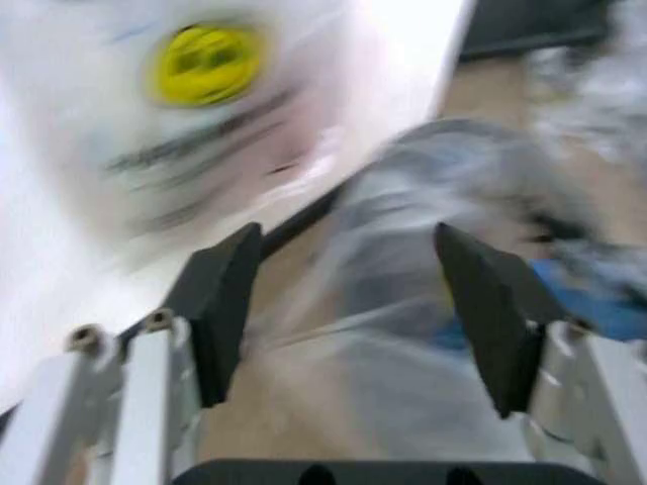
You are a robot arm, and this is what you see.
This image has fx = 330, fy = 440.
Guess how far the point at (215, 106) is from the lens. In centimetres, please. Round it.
35
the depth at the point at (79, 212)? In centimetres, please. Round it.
33
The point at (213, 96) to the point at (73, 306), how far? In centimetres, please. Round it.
29
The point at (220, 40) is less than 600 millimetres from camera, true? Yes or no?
Yes.
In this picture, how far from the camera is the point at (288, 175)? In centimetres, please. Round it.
47
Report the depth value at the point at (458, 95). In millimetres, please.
921
